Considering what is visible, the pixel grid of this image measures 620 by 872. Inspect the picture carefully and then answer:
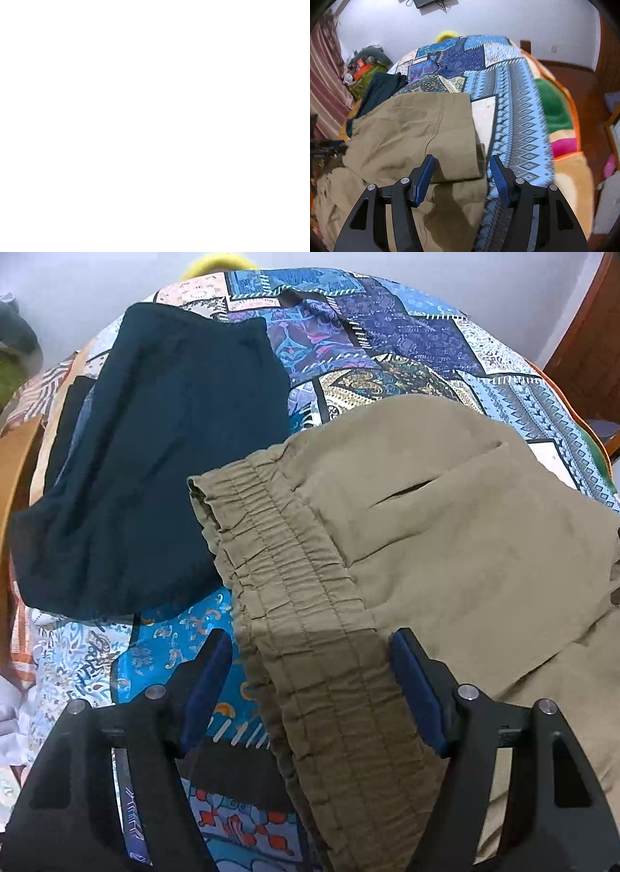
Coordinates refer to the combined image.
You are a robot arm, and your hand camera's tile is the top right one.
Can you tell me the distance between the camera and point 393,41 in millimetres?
1033

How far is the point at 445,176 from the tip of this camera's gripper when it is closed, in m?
0.028

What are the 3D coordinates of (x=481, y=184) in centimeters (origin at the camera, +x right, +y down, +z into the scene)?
(2.3, 6.4, 12.5)

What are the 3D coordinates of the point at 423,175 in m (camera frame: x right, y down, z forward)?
(-0.029, 0.036, 0.085)

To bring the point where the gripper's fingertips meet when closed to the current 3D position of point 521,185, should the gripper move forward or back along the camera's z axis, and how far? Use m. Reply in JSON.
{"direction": "back", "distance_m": 0.062}

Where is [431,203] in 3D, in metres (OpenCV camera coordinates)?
(-0.036, 0.092, 0.122)

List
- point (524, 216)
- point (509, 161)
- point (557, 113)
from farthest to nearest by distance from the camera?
point (557, 113)
point (509, 161)
point (524, 216)

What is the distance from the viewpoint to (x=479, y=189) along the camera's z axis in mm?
122

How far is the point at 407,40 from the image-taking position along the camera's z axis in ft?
3.468

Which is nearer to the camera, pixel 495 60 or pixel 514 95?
pixel 514 95

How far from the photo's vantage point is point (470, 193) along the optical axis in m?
0.121

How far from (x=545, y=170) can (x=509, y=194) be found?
0.229 ft

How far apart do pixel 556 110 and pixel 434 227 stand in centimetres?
25.4

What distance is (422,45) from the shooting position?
3.699 ft

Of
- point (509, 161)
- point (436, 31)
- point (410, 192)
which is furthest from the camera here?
point (436, 31)

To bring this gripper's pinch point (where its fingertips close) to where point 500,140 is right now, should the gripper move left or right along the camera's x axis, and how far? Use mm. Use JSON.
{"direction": "right", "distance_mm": 56}

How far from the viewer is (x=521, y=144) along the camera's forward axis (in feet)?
0.476

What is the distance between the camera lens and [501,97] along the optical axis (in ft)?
0.740

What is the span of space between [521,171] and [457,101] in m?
0.182

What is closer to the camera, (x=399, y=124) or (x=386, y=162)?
(x=386, y=162)

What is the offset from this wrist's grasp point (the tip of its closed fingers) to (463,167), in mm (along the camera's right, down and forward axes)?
(1, 7, 2)

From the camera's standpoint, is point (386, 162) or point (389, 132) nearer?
point (386, 162)

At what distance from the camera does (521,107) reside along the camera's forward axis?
188 mm

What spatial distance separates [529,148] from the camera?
0.440 feet

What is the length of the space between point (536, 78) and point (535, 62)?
0.082m

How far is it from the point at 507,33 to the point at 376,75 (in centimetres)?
129.1

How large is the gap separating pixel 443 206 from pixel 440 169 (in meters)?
0.045
